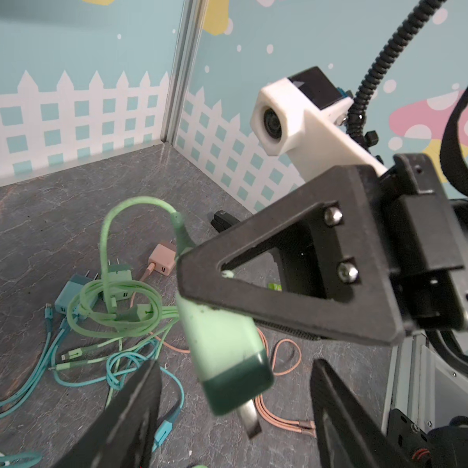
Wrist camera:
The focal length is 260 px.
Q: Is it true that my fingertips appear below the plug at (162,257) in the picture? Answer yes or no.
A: Yes
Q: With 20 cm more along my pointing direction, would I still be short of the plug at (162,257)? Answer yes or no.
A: Yes
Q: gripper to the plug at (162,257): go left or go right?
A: left
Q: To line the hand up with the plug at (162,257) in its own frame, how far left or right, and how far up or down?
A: Left by 11.5 cm; down by 15.1 cm
